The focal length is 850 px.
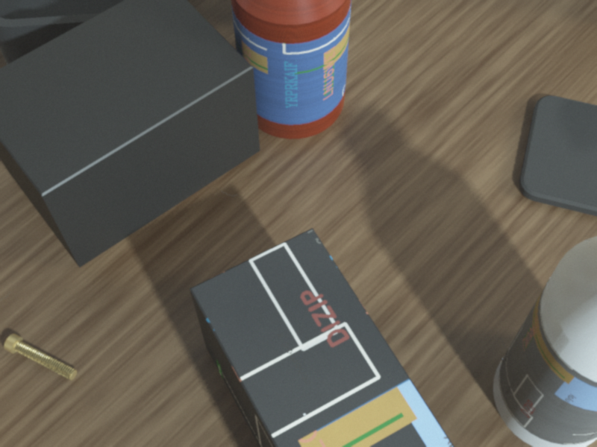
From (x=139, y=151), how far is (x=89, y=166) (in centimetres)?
2.9

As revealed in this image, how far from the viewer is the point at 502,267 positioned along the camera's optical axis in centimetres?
46.9

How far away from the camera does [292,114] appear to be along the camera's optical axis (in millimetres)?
489

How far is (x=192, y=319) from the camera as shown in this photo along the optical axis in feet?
1.49

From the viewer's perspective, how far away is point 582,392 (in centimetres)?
34.6

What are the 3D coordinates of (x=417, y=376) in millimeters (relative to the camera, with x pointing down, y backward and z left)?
(79, -438, -62)

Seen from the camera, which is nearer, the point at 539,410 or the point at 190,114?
the point at 539,410

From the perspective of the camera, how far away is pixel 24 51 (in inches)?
20.15

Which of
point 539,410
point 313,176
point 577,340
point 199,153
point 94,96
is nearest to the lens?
point 577,340

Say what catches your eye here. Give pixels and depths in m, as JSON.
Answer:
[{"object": "bolt", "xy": [38, 356], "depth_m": 0.438}, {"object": "box", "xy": [124, 120], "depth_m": 0.422}]

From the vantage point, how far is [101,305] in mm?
459

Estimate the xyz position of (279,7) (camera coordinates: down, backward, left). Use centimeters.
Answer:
(-10.7, -42.0, 0.9)

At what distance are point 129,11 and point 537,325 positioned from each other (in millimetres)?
268

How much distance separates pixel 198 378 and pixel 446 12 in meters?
0.29

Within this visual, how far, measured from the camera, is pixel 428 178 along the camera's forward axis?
49.7 centimetres

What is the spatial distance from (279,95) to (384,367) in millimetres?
181

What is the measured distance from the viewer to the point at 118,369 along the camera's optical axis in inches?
17.38

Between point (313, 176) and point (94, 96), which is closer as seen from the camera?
point (94, 96)
